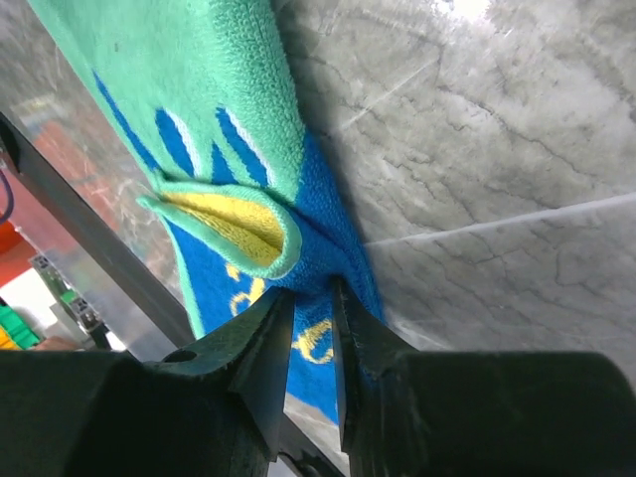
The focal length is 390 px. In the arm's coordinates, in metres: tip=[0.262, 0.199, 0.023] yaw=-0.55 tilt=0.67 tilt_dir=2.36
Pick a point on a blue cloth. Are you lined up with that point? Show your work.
Blue cloth: pixel (338, 248)
Where the gripper would land, going straight down: (312, 284)
Offset right in the image ≈ 0.009 m
Offset up in the image ≈ 0.020 m
Image right, in the arm's axes = (cos(yaw), sin(yaw)) = (cos(-0.55), sin(-0.55)) = (0.853, -0.523)
Image up, in the arm's axes = (-sin(yaw), cos(yaw)) = (0.523, 0.853)
Move = offset right * image right + offset up * image up = 0.009 * (0.853, -0.523) + 0.020 * (0.523, 0.853) = (0.018, 0.012) m
Goal = tip + move = (0.262, 0.199) + (0.018, 0.012) = (0.280, 0.211) m
Length of the move = sqrt(0.018^2 + 0.012^2) = 0.022 m
Lined up (within 0.02 m)? 0.022 >= 0.02, so no
